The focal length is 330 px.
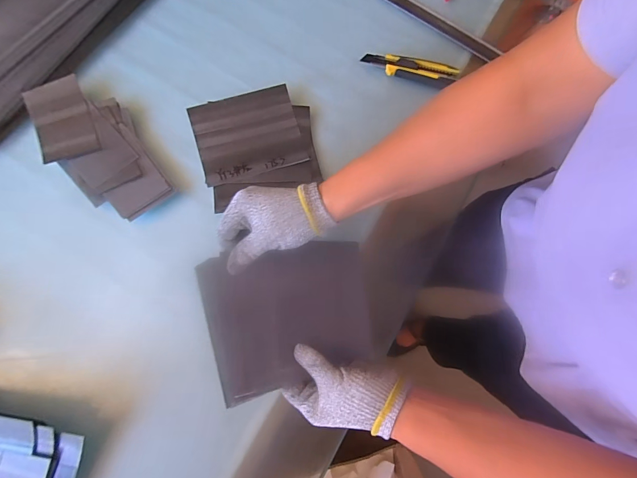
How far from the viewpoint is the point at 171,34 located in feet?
1.75

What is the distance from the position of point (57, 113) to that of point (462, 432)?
63.0 cm

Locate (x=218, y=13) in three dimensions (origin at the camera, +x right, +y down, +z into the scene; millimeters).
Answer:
(-162, -365, 542)

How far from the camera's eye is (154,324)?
41.9 centimetres

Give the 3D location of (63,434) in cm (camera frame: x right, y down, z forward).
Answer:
(-27.1, 20.8, 35.6)

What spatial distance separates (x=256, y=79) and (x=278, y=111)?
0.273 ft

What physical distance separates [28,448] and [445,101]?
1.783 feet

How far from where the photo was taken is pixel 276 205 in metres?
0.33

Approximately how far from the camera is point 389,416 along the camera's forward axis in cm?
31.5

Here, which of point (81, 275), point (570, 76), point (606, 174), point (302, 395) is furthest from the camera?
point (81, 275)

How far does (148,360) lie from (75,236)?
0.19 m

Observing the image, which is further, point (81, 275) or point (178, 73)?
point (178, 73)

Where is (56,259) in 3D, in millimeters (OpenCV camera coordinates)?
(-345, 27, 439)

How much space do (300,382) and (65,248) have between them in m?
0.35

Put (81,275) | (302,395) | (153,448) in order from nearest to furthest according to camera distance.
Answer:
(302,395) < (153,448) < (81,275)

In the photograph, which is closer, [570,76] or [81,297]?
[570,76]

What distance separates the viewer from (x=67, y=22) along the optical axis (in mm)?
516

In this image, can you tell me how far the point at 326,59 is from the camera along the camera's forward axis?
1.742 feet

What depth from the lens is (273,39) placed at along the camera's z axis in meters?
0.54

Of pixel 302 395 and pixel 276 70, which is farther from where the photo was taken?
pixel 276 70

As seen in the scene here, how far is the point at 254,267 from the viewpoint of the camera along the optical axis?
379mm

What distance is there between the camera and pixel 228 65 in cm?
52.4

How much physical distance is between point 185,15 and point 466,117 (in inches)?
19.54
